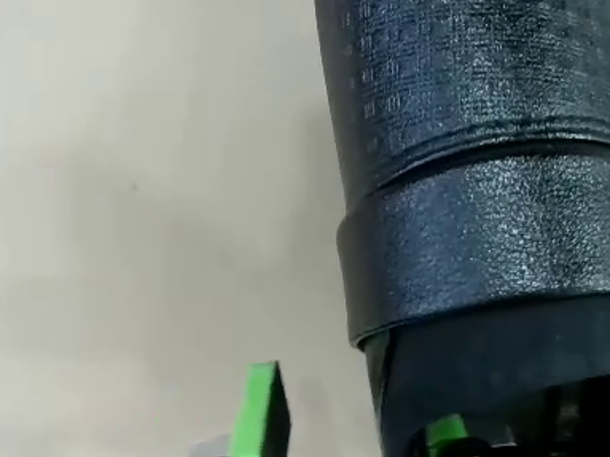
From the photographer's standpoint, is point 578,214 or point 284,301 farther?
point 284,301

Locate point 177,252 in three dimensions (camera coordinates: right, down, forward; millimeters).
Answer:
(-41, 8, 184)

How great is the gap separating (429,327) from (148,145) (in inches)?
4.51

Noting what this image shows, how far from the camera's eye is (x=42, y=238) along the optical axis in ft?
0.618

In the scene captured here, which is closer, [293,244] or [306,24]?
[306,24]

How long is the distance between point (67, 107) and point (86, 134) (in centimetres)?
1.1

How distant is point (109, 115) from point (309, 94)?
6.2 centimetres

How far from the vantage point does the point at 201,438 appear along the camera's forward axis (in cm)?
22.0

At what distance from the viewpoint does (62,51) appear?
160mm

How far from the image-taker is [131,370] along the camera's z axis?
0.685 feet

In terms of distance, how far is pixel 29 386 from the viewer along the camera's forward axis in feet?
0.724

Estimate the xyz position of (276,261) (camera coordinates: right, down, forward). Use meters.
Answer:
(-0.009, 0.011, 0.182)

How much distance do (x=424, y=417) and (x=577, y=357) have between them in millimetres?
26

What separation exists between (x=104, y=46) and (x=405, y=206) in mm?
114

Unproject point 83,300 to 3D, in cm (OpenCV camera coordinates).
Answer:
(-8.0, 2.6, 19.8)

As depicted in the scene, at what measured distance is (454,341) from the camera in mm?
83

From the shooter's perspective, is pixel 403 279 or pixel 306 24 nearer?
pixel 403 279

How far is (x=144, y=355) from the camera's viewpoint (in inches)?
8.06

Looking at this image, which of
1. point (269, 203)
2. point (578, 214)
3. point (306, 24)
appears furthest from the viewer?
point (269, 203)

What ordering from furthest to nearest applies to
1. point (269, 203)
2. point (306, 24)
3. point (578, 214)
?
point (269, 203)
point (306, 24)
point (578, 214)

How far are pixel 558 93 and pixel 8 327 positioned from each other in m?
0.211

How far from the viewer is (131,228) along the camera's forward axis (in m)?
0.183

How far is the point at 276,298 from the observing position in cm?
18.8
